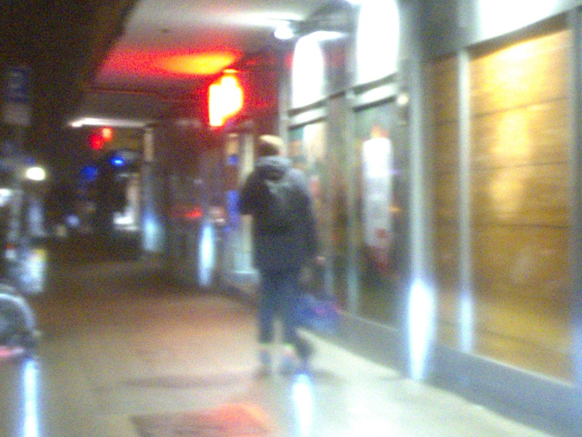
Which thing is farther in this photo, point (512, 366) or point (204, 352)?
point (204, 352)

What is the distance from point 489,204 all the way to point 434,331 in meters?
1.65

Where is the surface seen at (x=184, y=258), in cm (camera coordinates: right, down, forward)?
(-235, 87, 3763)

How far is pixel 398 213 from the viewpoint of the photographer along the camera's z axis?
14577mm

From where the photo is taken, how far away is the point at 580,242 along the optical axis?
975cm

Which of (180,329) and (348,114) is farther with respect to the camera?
(180,329)

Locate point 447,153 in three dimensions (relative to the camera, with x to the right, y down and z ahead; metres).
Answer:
(1.18, -0.48, 12.82)

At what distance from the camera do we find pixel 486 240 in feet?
39.0

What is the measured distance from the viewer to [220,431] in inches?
447

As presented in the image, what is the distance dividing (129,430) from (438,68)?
3761mm

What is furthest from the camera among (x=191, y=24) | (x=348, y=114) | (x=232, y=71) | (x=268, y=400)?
(x=232, y=71)

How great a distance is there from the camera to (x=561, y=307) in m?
10.1

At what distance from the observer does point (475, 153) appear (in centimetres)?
1188

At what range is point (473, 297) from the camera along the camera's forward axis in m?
12.2

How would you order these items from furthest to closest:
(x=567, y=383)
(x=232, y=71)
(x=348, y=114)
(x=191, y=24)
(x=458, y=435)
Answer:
(x=232, y=71)
(x=191, y=24)
(x=348, y=114)
(x=458, y=435)
(x=567, y=383)

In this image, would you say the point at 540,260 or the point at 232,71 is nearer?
the point at 540,260

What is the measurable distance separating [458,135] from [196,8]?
5819mm

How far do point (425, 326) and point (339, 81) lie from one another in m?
4.71

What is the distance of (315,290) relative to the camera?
14.2 m

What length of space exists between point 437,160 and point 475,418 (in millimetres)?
2467

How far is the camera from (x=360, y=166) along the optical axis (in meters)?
16.2

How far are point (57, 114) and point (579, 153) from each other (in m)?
11.0

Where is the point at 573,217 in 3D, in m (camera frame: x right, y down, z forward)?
(1.63, 0.00, 9.79)
